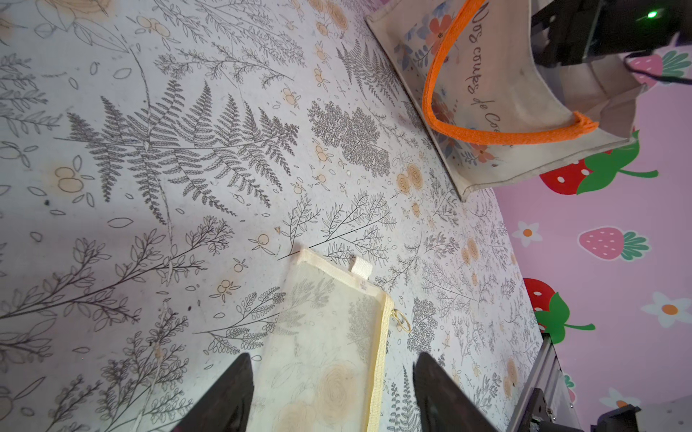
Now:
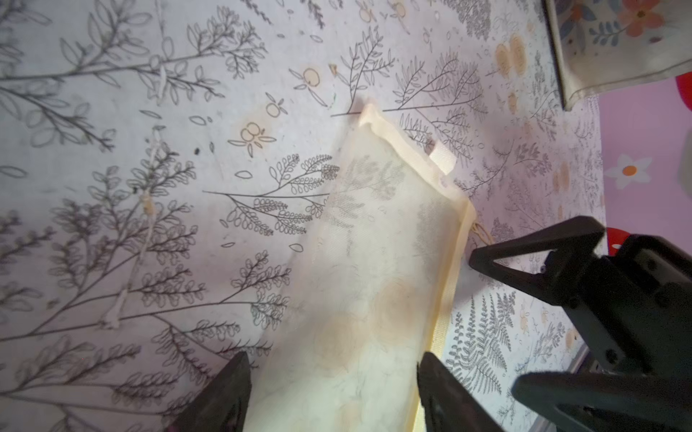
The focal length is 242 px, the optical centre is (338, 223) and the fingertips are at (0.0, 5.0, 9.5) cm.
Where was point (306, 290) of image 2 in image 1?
[265, 389]
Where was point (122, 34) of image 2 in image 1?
[148, 251]
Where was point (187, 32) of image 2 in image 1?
[185, 237]
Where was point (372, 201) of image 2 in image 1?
[311, 310]
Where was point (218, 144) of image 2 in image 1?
[203, 299]
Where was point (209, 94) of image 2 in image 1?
[198, 270]
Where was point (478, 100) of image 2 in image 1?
[387, 216]
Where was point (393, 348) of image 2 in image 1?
[338, 424]
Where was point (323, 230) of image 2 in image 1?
[276, 341]
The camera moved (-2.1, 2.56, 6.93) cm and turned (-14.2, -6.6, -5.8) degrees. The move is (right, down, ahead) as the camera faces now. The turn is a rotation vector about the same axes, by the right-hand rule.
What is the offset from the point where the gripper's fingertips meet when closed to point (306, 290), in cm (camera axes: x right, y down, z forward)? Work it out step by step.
In image 1: (265, 389)
Lens distortion: small, but non-square pixels can throw off triangulation
Depth by eye ≈ 10.9 cm
Right of the camera ≈ -1.4 cm
Down from the camera ≈ 2.8 cm
Offset = (right, down, depth) - fingertips = (-1.4, 2.8, 10.9) - (0.0, 5.0, 9.5) = (-1.4, -2.2, 1.4) cm
Between the fingers? no
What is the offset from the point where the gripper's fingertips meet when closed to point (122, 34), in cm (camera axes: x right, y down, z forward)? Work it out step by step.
In image 1: (148, 251)
Lens distortion: small, but non-square pixels can throw off triangulation
Depth by eye ≈ 7.8 cm
Right of the camera ≈ -6.9 cm
Down from the camera ≈ -5.7 cm
Offset = (right, down, depth) - fingertips = (-6.9, -5.7, 7.8) - (0.0, 5.0, 9.5) = (-6.9, -10.7, -1.7) cm
Between the fingers? no
